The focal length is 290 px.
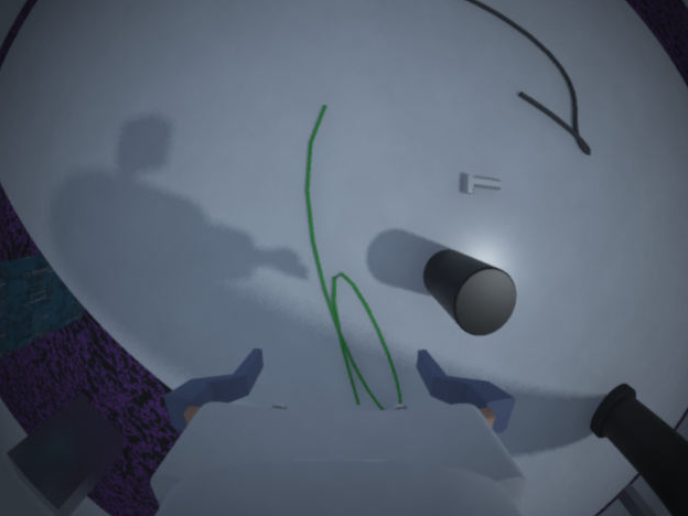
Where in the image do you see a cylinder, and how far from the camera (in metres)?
(470, 291), 0.157 metres

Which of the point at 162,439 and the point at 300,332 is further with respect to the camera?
the point at 162,439

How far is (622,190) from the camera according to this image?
215mm

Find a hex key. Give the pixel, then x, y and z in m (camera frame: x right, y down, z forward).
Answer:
(480, 182), at (0.112, -0.062, 0.216)

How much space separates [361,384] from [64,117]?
1.611ft

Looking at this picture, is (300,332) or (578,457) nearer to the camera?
(300,332)

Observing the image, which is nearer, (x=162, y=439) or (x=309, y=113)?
(x=309, y=113)

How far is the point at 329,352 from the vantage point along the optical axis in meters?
0.252

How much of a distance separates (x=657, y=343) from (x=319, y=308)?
517 millimetres

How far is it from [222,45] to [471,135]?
0.809 feet

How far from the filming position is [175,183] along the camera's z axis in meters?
0.232

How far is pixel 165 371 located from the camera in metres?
0.264

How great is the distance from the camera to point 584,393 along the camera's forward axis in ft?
0.840

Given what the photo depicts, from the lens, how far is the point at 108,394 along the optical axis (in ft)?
4.179

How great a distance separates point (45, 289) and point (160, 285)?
132.1 cm

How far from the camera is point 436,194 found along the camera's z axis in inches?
8.94

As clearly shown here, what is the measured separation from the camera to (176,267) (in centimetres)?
24.4

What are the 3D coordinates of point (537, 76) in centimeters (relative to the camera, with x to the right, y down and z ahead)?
(19.2, -18.0, 20.3)

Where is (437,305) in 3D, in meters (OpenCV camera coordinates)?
(0.081, 0.042, 0.242)
